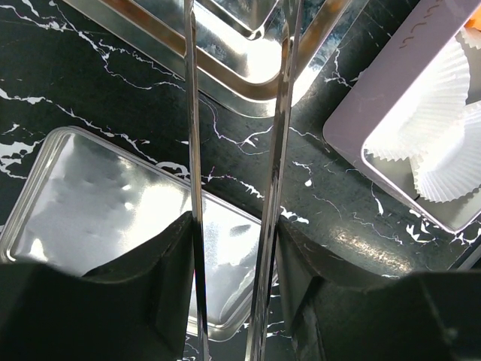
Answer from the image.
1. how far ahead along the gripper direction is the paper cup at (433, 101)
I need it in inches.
3.3 in from the fingertips.
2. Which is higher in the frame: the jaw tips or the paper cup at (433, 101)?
In the frame, the paper cup at (433, 101) appears higher than the jaw tips.
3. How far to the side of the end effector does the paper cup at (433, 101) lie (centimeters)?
For the paper cup at (433, 101): 12.9 cm right.
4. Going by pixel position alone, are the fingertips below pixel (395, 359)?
No.
